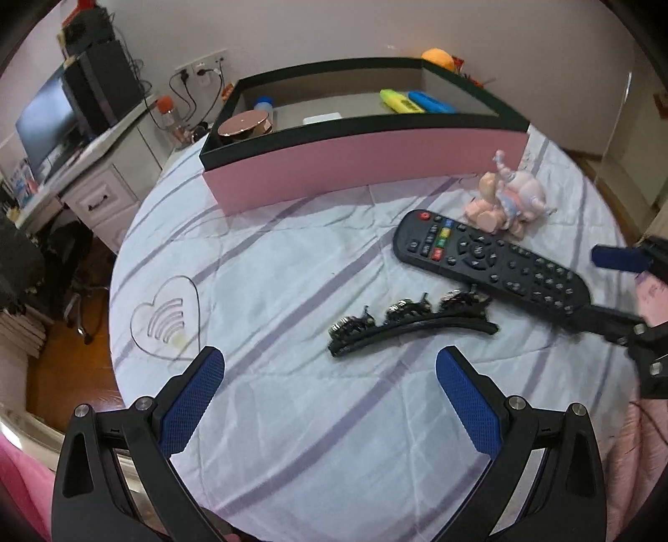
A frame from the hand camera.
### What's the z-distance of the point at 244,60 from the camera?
Approx. 29.8in.

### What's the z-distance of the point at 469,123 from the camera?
Approx. 6.0in.

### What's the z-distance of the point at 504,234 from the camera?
Approx. 6.0in.

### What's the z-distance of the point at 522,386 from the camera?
Approx. 3.9in.

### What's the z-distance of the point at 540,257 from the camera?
Approx. 4.9in.

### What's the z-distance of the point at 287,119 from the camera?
Approx. 10.7in.

